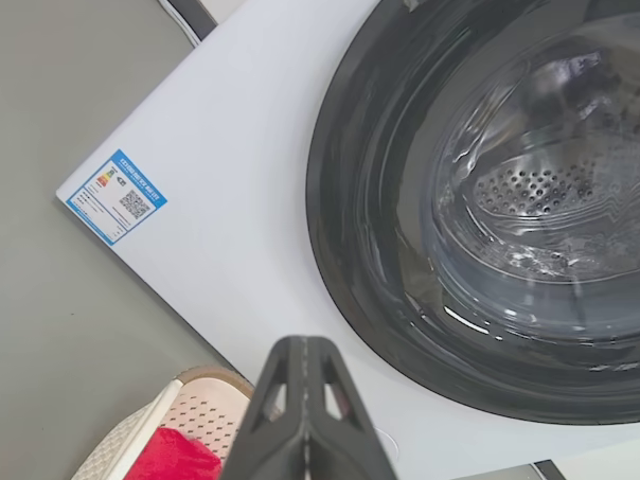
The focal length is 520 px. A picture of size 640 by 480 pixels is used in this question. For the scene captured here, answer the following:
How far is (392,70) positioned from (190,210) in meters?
0.236

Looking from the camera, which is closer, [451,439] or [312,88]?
[312,88]

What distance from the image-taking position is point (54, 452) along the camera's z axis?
0.450 meters

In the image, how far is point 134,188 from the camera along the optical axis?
0.510m

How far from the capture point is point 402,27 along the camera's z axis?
1.238 ft

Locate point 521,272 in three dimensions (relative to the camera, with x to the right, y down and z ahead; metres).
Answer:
(0.203, 0.033, 0.521)

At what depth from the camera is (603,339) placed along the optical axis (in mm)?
518

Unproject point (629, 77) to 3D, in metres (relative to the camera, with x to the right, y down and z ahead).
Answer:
(0.244, -0.128, 0.413)

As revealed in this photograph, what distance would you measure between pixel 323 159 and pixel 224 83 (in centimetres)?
10.6

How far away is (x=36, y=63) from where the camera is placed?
0.634m

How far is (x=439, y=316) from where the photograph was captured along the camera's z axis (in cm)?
51.1

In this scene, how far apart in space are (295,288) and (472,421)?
0.262 m

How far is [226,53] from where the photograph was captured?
0.428 m

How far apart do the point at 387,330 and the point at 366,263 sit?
0.257 feet

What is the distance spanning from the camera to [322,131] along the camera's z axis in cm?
42.3

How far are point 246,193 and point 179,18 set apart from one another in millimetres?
550

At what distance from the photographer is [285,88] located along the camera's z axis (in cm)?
43.0

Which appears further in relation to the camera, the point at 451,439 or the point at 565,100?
the point at 451,439

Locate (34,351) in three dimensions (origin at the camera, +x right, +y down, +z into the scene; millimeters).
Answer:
(-275, 107, 480)

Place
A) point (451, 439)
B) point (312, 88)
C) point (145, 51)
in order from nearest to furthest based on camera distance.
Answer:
point (312, 88), point (451, 439), point (145, 51)

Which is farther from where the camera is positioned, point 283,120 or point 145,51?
point 145,51

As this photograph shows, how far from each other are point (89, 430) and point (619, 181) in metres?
0.547

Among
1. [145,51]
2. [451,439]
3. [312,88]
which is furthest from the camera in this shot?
[145,51]
